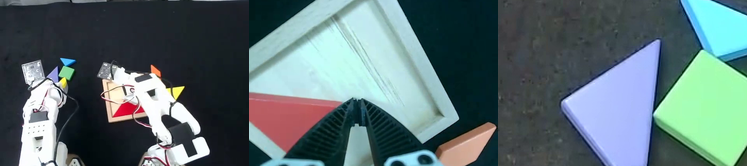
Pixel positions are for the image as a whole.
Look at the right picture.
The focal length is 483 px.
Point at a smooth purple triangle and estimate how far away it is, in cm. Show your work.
Pixel: (615, 114)
Endpoints: (565, 114), (652, 123)
Span in pixels = sqrt((652 - 565)^2 + (123 - 114)^2) = 87 px
True span: about 3.2 cm
Distance from the camera = focal length * true span / span in pixels = 483 * 3.2 / 87 = 17.8 cm
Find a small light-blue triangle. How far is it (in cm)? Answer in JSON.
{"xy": [732, 31], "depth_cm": 19.4}
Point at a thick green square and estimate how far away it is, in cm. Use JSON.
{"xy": [714, 108], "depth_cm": 18.0}
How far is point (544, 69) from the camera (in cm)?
19.1
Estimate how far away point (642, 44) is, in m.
0.20
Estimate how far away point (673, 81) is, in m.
0.19
